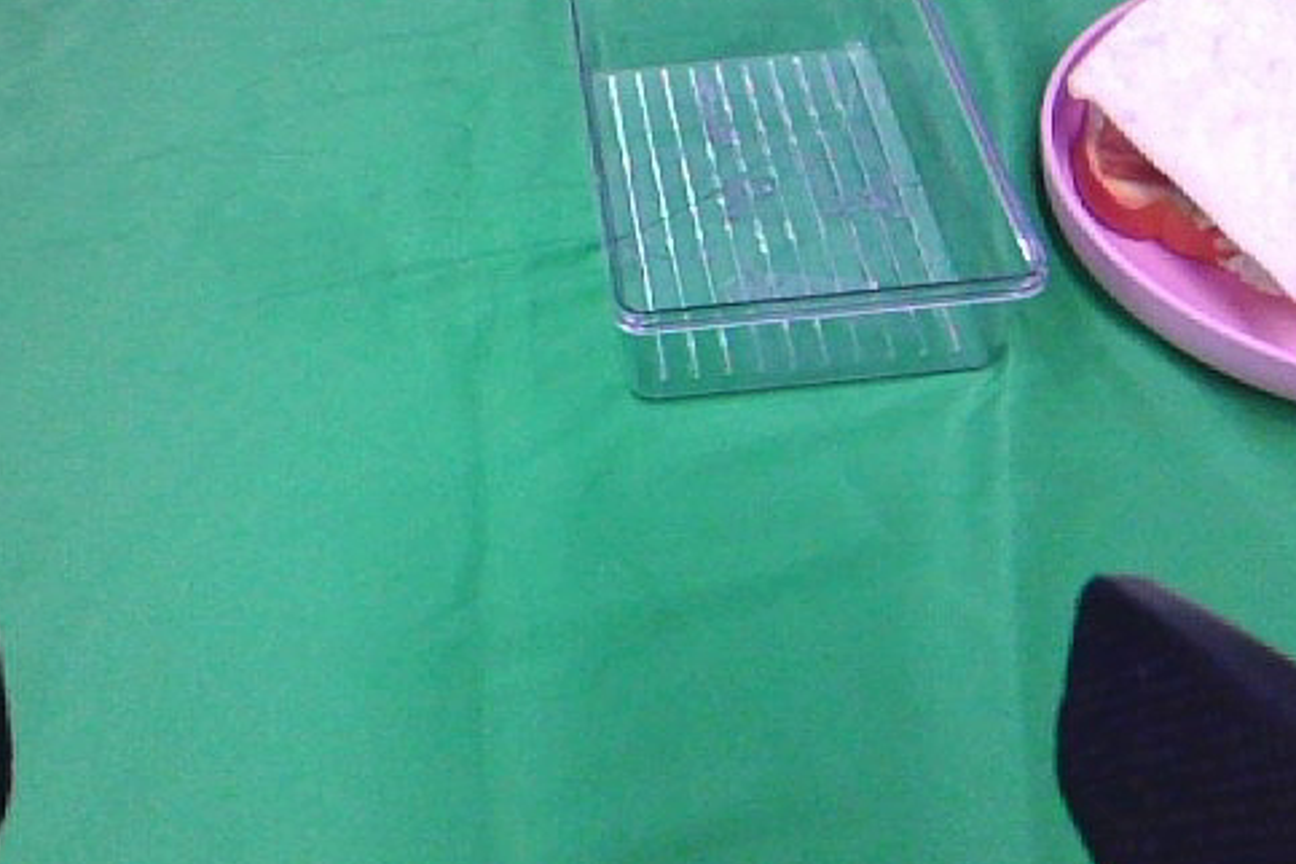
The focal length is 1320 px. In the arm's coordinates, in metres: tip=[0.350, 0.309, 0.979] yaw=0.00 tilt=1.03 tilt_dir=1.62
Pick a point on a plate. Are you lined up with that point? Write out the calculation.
Plate: pixel (1291, 350)
Going straight down, the gripper lands: below the picture
Error right in the picture ≈ 0.232 m
Error up in the picture ≈ 0.208 m
Picture right, in the arm's axes = (cos(yaw), sin(yaw)) = (cos(0.00), sin(0.00)) = (1.000, 0.000)
Picture up, in the arm's axes = (-sin(yaw), cos(yaw)) = (0.000, 1.000)
Move = error right * picture right + error up * picture up = 0.232 * (1.000, 0.000) + 0.208 * (0.000, 1.000) = (0.232, 0.208) m
Goal = tip + move = (0.350, 0.309) + (0.232, 0.208) = (0.582, 0.517) m
Distance to move = sqrt(0.232^2 + 0.208^2) = 0.312 m
Lined up (within 0.02 m)? 0.312 >= 0.02, so no
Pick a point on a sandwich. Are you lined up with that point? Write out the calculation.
Sandwich: pixel (1238, 140)
Going straight down, the gripper lands: below the picture
Error right in the picture ≈ 0.206 m
Error up in the picture ≈ 0.244 m
Picture right, in the arm's axes = (cos(yaw), sin(yaw)) = (cos(0.00), sin(0.00)) = (1.000, 0.000)
Picture up, in the arm's axes = (-sin(yaw), cos(yaw)) = (0.000, 1.000)
Move = error right * picture right + error up * picture up = 0.206 * (1.000, 0.000) + 0.244 * (0.000, 1.000) = (0.206, 0.244) m
Goal = tip + move = (0.350, 0.309) + (0.206, 0.244) = (0.556, 0.553) m
Distance to move = sqrt(0.206^2 + 0.244^2) = 0.319 m
Lined up (within 0.02 m)? 0.319 >= 0.02, so no
